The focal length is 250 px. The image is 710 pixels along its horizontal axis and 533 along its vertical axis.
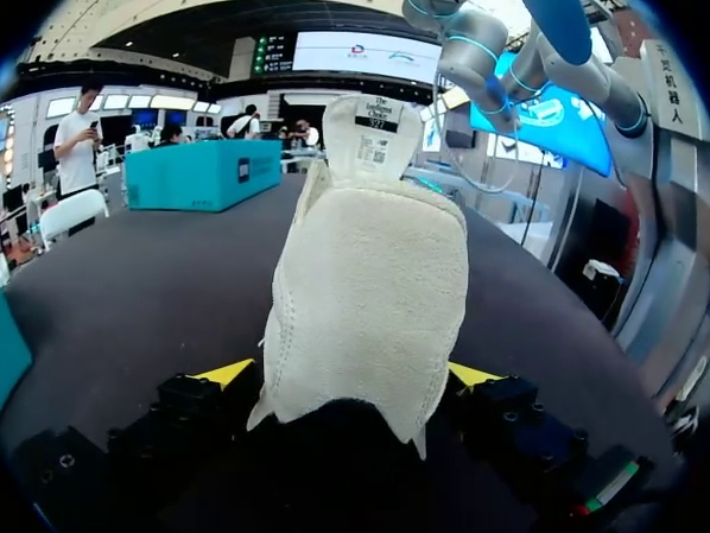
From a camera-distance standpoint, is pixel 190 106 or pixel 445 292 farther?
pixel 190 106

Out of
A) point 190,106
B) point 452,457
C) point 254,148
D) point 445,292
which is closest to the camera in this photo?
point 445,292

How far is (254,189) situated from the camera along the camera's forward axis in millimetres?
558

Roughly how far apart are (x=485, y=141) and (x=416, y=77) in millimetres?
2962

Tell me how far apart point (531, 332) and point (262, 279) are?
0.28 metres

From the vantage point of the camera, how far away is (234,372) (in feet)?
0.27

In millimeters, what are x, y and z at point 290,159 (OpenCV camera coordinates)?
(-600, -1001, 2147)

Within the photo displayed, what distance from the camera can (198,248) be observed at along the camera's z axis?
280 mm

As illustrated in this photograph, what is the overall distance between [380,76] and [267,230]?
7.46 m

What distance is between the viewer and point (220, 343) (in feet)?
0.51

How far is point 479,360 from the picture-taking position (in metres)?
0.17

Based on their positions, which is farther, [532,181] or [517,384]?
[532,181]

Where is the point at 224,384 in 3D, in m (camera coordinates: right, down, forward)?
(-0.044, 0.040, 0.071)

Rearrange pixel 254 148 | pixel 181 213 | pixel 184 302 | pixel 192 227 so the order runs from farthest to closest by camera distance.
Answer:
pixel 254 148 → pixel 181 213 → pixel 192 227 → pixel 184 302

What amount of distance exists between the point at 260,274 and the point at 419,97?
7846 millimetres

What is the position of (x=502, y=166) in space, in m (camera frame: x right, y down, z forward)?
(2.568, -1.731, 3.569)

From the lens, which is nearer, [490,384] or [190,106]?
[490,384]

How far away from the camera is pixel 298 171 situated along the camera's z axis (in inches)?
96.77

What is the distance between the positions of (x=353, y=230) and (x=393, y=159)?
142mm

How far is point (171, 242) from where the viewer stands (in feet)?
0.93

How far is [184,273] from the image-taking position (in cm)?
22.5

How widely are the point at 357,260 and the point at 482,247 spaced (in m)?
0.44

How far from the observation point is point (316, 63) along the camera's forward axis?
5.00m
